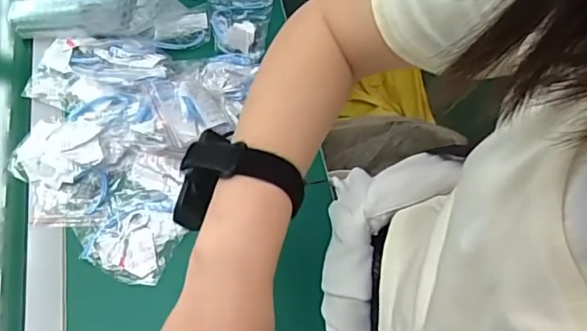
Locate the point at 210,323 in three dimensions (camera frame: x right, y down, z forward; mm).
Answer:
(-47, 88, 297)

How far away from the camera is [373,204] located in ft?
1.572

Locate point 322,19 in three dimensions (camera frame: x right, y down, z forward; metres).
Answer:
(0.019, -0.103, 0.377)

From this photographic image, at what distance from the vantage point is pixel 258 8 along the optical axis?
28.04 inches

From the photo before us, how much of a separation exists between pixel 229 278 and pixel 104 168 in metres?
0.335

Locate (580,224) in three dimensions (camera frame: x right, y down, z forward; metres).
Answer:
(0.112, 0.023, 0.229)

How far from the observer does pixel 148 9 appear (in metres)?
0.645

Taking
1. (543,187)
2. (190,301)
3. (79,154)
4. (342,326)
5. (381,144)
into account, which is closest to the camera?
(543,187)

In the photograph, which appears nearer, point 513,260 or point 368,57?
point 513,260

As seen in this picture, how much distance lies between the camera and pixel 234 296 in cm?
30.3

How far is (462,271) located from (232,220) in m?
0.127

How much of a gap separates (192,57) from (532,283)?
1.681ft

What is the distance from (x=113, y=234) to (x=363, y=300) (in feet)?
0.881

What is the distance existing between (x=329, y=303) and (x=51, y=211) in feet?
1.040

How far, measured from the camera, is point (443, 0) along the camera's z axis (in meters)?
0.288

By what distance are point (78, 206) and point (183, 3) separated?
1.023ft

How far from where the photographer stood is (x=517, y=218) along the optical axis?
10.02 inches

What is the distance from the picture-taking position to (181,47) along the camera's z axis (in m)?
0.670

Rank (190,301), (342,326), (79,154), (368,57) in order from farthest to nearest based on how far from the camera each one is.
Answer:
1. (79,154)
2. (342,326)
3. (368,57)
4. (190,301)

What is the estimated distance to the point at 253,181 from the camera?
0.324 m

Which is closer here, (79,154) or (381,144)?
(79,154)

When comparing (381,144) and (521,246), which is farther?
(381,144)

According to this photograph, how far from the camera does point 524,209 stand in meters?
0.251
